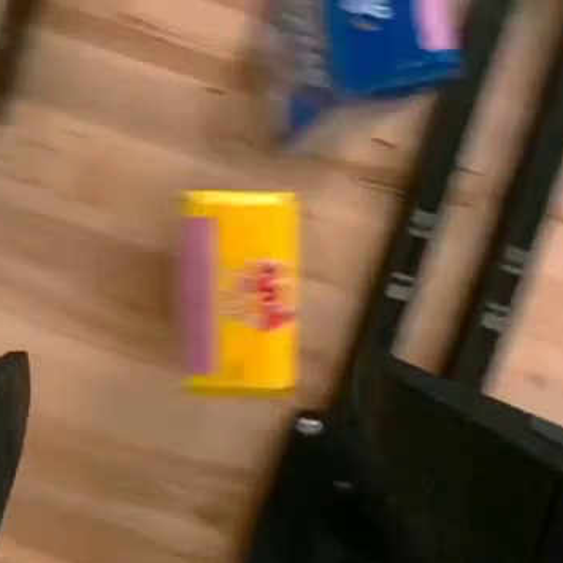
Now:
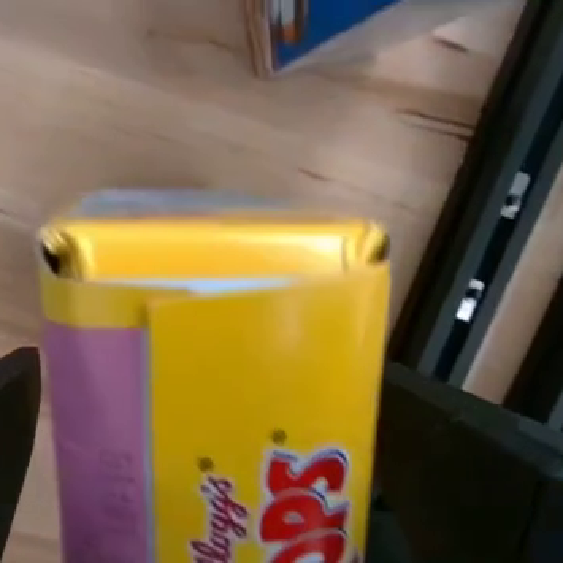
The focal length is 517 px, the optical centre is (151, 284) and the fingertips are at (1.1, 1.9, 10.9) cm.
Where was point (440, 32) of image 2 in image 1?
[376, 136]
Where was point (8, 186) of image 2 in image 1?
[127, 216]
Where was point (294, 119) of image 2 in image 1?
[293, 183]
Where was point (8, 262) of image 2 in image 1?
[124, 260]
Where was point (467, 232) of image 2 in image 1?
[397, 246]
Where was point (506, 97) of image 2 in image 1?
[418, 170]
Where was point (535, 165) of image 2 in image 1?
[433, 207]
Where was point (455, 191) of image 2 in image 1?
[393, 224]
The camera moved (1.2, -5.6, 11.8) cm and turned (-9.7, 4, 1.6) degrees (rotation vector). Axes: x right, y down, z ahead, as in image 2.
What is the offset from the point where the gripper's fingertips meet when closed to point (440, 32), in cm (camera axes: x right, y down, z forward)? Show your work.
Same point in image 1: (376, 136)
Lens distortion: small
Corrected for the turn = (376, 136) rotated by (9.7, -4, -1.6) degrees = (342, 35)
Shift in x = 342 − 440 = -98 px
Pixels from centre = 342 − 151 = 191 px
Depth = (focal length × move right − pixels from centre × move ahead) / shift = (517 × 1.2 − 191 × 11.8) / (-98) = (620.4 − 2253.8) / (-98) = -1633.4 / (-98) = 16.7 cm
Right of the camera ≈ 9.5 cm
Down from the camera ≈ -8.2 cm
From the fingertips = (right, down, depth) − fingertips = (9.5, -8.2, 16.7) − (1.1, 1.9, 10.9) = (8.4, -10.1, 5.8) cm
Would the fingertips close on that exact spot? no
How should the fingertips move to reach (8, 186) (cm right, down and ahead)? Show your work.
Same point in image 1: (127, 216)
Lens distortion: small
Corrected for the turn = (127, 216) rotated by (9.7, -4, -1.6) degrees = (86, 125)
Shift in x = 86 − 8 = 78 px
Pixels from centre = 86 − 151 = -65 px
Depth = (focal length × move right − pixels from centre × move ahead) / shift = (517 × 1.2 − (-65) × 11.8) / 78 = (620.4 − (-767)) / 78 = 1387.4 / 78 = 17.8 cm
Right of the camera = (x − centre x) × depth / focal length = (8 − 151) × 17.8 / 517 = -4.9 cm
Down from the camera = (y − centre y) × depth / focal length = (186 − 284) × 17.8 / 517 = -3.4 cm
From the fingertips = (right, down, depth) − fingertips = (-4.9, -3.4, 17.8) − (1.1, 1.9, 10.9) = (-6.0, -5.3, 6.9) cm
Would the fingertips close on that exact spot? no
